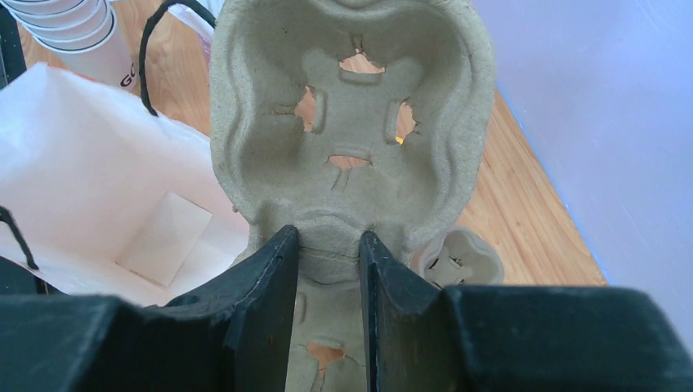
camera range to the spot at pixel (516, 190) = 57.3cm
depth to the spot at pixel (364, 185) = 15.9cm
depth at the spot at pixel (460, 168) = 12.8cm
the spot at pixel (585, 79) to the spot at pixel (379, 193) straight line = 49.3cm
3D distance between the spot at pixel (456, 164) and the spot at pixel (460, 168) = 0.2cm
measured depth of the spot at pixel (585, 79) = 49.0cm
